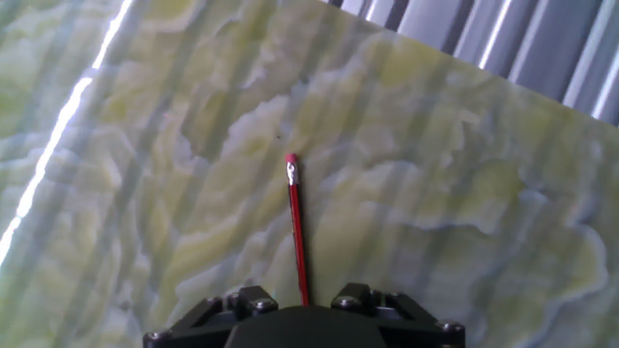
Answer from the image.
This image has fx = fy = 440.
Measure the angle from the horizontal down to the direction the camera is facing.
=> 88°
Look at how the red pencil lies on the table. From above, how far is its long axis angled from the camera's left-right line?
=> 84°
